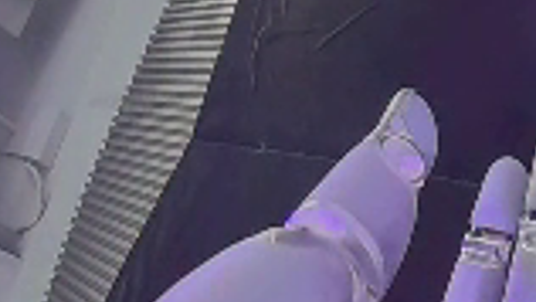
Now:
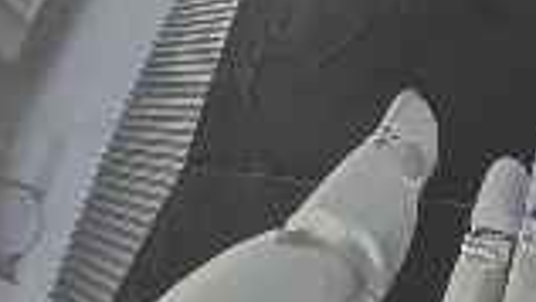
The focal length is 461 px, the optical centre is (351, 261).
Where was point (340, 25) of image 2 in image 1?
[347, 4]
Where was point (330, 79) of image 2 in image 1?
[336, 57]
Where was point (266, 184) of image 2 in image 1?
[270, 160]
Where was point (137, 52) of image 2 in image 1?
[143, 27]
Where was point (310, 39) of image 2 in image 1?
[316, 17]
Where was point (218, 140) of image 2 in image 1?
[224, 116]
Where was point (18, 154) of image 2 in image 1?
[23, 128]
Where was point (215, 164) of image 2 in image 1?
[221, 139]
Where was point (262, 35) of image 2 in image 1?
[269, 12]
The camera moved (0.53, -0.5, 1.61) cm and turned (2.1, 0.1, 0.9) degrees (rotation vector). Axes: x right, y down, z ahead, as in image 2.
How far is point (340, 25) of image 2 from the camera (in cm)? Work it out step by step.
Same point in image 1: (347, 4)
Lens distortion: too large to triangulate
Depth: about 104.2 cm
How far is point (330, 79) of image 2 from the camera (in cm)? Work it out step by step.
Same point in image 1: (336, 57)
Lens distortion: too large to triangulate
Depth: about 100.8 cm
